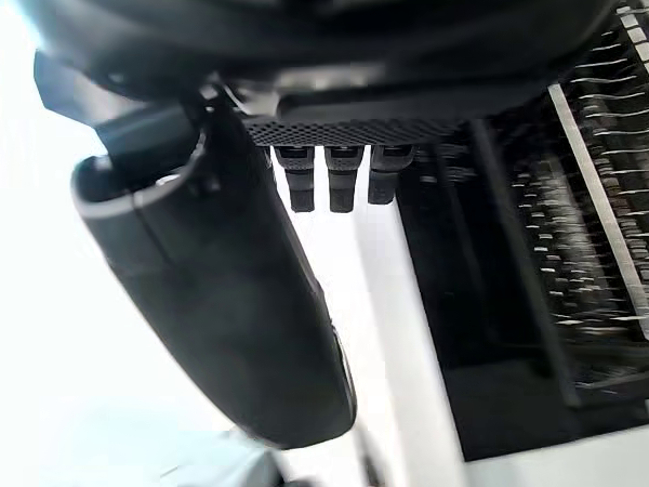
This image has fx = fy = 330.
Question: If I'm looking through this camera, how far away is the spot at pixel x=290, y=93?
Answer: 52 millimetres

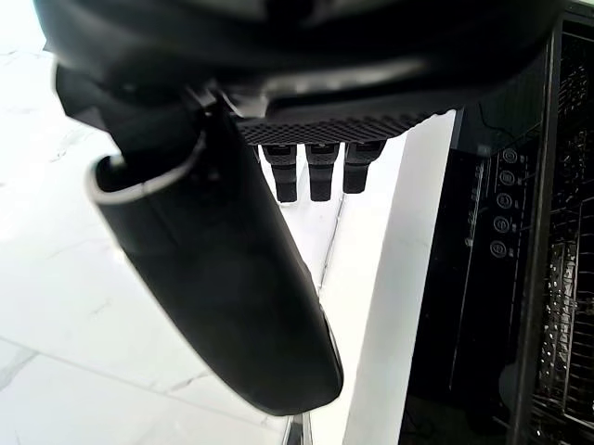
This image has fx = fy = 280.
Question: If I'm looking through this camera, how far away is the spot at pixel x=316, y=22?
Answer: 40 millimetres

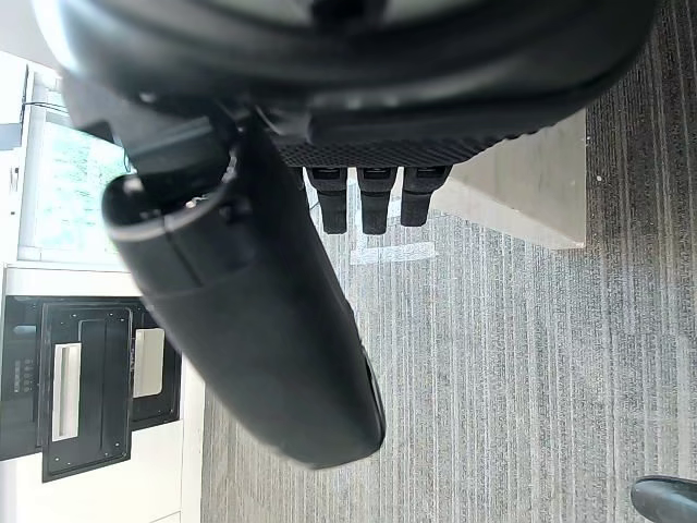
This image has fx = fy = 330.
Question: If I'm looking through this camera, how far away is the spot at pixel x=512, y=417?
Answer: 657 millimetres

